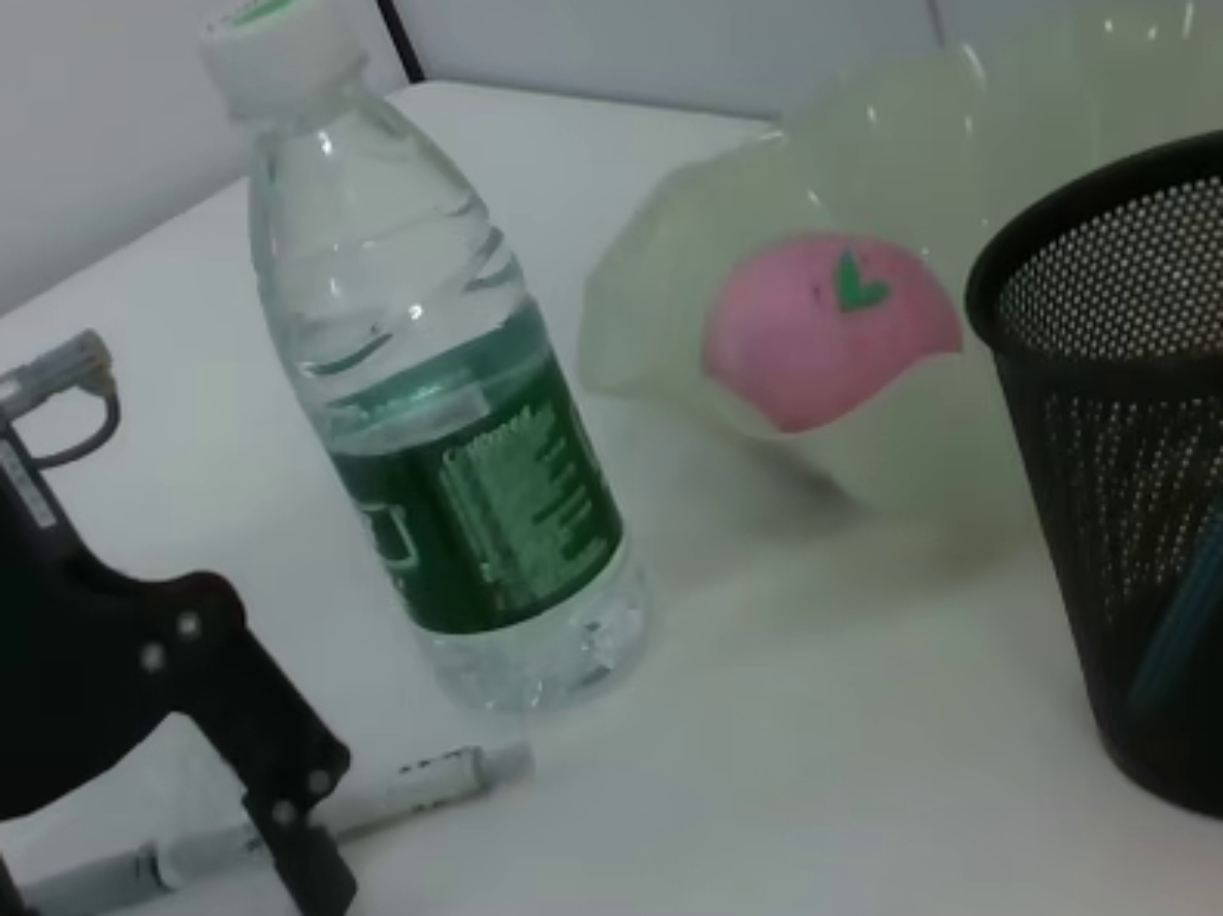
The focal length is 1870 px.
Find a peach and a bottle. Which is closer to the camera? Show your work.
Peach: at (818, 335), depth ≈ 47.3 cm
Bottle: at (425, 450), depth ≈ 42.2 cm
Comparison: 42.2 < 47.3
Answer: bottle
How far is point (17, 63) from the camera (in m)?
0.89
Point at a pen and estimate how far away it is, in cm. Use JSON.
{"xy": [208, 855], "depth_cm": 45.5}
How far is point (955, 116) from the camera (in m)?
0.57
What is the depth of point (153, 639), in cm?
35.6
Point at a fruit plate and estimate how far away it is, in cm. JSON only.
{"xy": [1156, 91], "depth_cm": 54.4}
